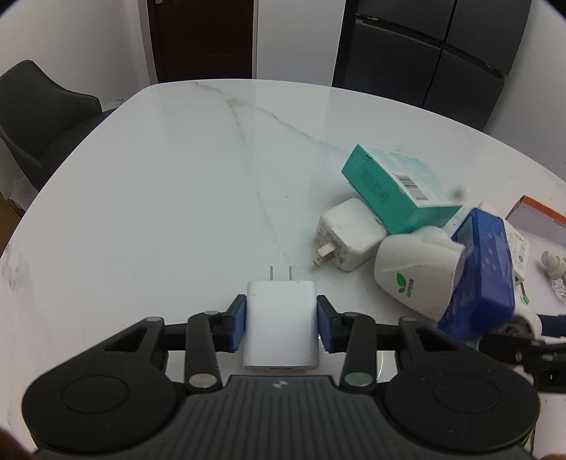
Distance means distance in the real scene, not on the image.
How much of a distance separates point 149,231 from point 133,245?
17mm

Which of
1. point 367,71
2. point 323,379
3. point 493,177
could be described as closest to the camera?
point 323,379

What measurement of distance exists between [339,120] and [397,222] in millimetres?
206

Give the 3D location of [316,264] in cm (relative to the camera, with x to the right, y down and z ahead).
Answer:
(2.3, 1.5, 18.2)

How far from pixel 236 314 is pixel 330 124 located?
0.271 metres

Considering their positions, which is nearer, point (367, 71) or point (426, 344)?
point (426, 344)

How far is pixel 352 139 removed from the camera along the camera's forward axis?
0.288m

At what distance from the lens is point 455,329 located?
14.4 cm

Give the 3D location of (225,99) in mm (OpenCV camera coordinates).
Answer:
(-80, -200, 327)

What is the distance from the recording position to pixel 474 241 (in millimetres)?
143

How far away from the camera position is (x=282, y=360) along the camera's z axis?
0.122 meters

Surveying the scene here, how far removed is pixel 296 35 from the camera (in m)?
0.824

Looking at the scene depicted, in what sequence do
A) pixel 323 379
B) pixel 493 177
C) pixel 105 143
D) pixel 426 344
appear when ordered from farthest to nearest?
pixel 493 177 > pixel 105 143 > pixel 426 344 > pixel 323 379

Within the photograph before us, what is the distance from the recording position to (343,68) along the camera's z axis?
0.933m

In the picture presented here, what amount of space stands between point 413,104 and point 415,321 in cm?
127.6

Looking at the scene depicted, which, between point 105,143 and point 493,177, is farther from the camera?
point 493,177

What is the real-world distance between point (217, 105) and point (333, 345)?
1.094 feet

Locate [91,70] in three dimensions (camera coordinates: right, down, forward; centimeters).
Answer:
(-120.0, -107.8, 105.9)

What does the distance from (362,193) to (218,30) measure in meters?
2.003

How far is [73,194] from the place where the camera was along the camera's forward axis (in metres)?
0.213

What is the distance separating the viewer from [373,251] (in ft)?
0.584

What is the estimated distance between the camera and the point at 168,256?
182 millimetres

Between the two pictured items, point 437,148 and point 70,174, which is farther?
point 437,148
